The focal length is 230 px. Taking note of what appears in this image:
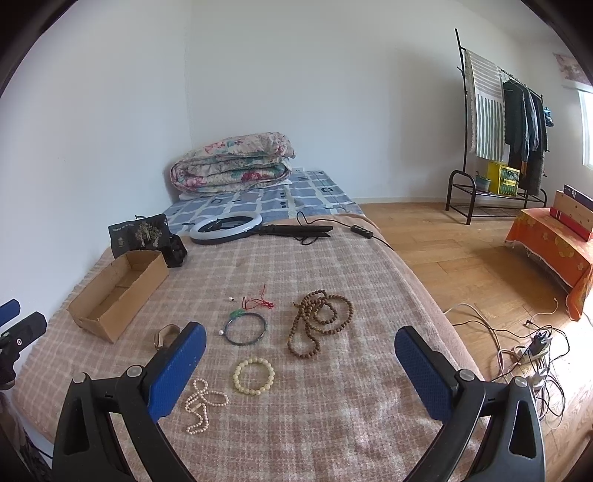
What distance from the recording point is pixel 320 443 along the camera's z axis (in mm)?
201

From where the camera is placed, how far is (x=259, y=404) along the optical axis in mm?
249

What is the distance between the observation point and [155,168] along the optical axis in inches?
42.22

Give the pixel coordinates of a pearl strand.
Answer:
(202,402)

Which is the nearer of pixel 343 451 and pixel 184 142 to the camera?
pixel 343 451

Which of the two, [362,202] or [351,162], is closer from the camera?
[351,162]

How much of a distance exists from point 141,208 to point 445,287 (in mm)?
1536

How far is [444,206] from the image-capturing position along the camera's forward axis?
1812 mm

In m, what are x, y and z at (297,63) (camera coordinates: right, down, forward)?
(-0.006, -1.521, 1.308)

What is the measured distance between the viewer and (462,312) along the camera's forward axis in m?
0.743

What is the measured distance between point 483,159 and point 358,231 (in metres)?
2.218

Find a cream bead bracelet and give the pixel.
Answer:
(254, 375)

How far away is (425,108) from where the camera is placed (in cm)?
152.4

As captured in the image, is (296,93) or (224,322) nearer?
(224,322)

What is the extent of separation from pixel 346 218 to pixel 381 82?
159.9cm

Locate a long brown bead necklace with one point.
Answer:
[314, 326]

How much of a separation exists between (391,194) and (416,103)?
933 millimetres

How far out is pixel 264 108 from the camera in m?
1.477

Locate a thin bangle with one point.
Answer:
(245, 328)

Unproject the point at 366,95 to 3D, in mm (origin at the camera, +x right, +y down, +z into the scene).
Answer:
(562, -1339, 1475)

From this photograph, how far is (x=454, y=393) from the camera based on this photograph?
53 mm
